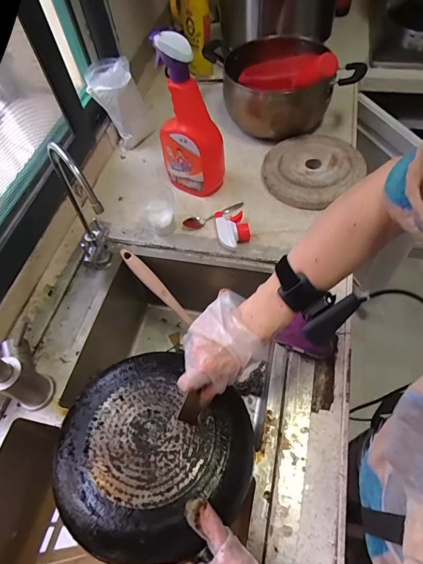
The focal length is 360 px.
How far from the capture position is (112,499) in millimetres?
404

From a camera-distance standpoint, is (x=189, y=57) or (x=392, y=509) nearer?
(x=392, y=509)

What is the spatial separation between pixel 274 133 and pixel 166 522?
31.23 inches

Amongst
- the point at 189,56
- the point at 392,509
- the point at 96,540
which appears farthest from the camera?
the point at 189,56

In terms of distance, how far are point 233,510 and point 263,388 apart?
9.51 inches

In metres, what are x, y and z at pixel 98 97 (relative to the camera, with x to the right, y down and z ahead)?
(-0.242, -0.396, 0.773)

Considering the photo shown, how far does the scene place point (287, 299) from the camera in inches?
15.53

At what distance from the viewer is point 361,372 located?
1.45 meters

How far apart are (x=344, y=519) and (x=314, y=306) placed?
10.31 inches

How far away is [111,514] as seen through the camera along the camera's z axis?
0.40 m

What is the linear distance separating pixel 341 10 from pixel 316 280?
1408 millimetres

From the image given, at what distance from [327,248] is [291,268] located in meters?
0.04

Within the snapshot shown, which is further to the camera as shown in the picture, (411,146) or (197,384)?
(411,146)

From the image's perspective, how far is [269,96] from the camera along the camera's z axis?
76.3 centimetres

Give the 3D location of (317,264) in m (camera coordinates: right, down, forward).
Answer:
(0.109, -0.018, 0.373)

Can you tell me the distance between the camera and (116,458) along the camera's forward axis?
432mm

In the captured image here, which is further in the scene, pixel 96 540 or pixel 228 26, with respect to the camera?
pixel 228 26

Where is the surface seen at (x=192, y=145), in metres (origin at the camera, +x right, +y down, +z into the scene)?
(-0.035, -0.255, 0.674)

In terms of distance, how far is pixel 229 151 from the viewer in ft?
2.73

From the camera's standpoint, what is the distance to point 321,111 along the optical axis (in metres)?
0.84

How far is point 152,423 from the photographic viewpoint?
45.6 centimetres

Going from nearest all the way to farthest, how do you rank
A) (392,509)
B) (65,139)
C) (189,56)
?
(392,509) → (189,56) → (65,139)

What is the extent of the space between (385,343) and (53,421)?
1.31 m
